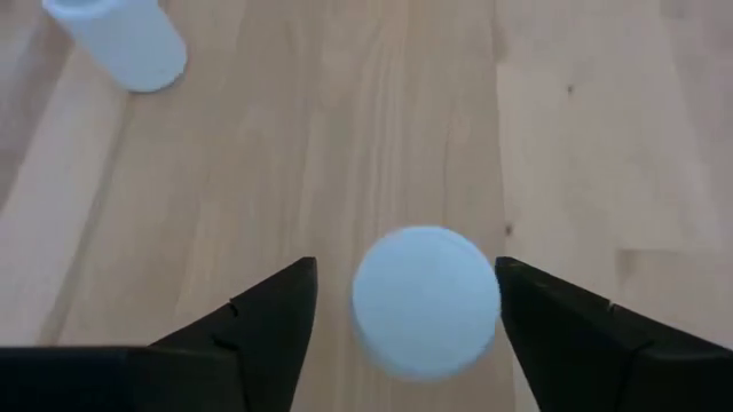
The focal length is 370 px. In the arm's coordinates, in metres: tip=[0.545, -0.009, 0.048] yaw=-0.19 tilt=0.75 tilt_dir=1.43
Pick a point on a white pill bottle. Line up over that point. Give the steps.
White pill bottle: at (426, 300)
Going straight down, the gripper lands at: (403, 270)
Offset right in the image ≈ 0.003 m
Offset up in the image ≈ -0.012 m
Image right, in the arm's axes = (cos(yaw), sin(yaw)) = (cos(-0.19), sin(-0.19)) = (0.982, -0.189)
Image up, in the arm's axes = (-sin(yaw), cos(yaw)) = (0.189, 0.982)
Move = offset right × image right + offset up × image up = 0.003 × (0.982, -0.189) + (-0.012) × (0.189, 0.982) = (0.001, -0.012) m
Target = tip + move = (0.545, -0.009) + (0.001, -0.012) = (0.546, -0.021) m
Distance to move = √(0.001² + (-0.012)²) = 0.012 m
Lined up already (within 0.02 m)? 0.012 < 0.02, so yes
